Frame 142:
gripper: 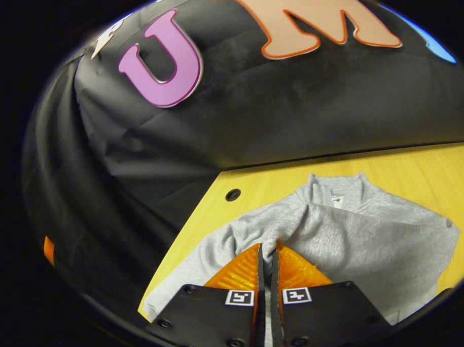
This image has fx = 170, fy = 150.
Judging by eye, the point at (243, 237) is 33.7 centimetres from the camera.
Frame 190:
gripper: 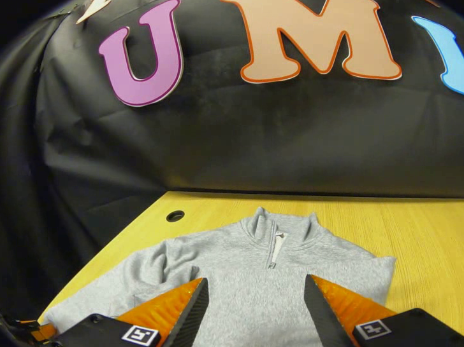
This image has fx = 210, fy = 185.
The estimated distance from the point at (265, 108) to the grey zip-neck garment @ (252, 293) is 41.5 centimetres.
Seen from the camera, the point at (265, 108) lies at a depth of 43.2 centimetres.
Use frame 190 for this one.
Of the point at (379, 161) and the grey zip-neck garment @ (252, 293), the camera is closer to the grey zip-neck garment @ (252, 293).
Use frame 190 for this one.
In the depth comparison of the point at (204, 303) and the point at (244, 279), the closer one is the point at (204, 303).
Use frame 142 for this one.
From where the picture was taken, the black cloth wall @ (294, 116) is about 36.0 centimetres away.
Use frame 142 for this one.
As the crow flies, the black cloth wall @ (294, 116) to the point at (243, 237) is 34.9 centimetres.
